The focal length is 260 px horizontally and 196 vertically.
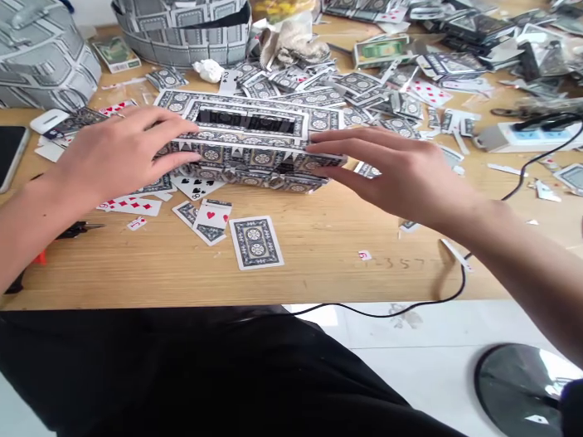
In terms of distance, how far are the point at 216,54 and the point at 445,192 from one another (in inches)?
17.79

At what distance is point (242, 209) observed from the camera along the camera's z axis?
0.353 meters

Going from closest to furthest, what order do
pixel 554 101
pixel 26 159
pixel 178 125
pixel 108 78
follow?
1. pixel 178 125
2. pixel 26 159
3. pixel 108 78
4. pixel 554 101

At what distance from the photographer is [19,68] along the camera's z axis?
0.752 ft

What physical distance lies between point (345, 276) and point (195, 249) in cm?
19.2

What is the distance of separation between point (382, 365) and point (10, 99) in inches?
56.36

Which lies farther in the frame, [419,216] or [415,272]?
[415,272]

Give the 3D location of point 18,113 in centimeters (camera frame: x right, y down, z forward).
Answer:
(-43.5, -22.3, 29.8)

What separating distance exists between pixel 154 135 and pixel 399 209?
0.770 feet

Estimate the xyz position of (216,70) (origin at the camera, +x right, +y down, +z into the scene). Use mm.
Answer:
(-125, -333, 394)

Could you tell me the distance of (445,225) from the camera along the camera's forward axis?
0.264 m

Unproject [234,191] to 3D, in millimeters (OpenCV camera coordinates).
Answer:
(-81, -50, 358)

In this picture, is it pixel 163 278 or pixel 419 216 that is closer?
pixel 419 216

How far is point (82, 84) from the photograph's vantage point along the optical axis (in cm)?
30.7

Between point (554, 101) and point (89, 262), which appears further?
point (554, 101)

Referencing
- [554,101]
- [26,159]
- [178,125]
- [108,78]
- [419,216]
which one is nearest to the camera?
[178,125]

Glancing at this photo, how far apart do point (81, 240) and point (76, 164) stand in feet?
0.555

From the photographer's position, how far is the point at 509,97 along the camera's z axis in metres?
0.557

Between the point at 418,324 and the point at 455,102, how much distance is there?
105.3 cm

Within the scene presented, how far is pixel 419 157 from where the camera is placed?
0.231 m

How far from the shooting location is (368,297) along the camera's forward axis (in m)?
0.360

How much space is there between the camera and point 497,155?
0.498 m

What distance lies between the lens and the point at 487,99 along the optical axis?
532 millimetres
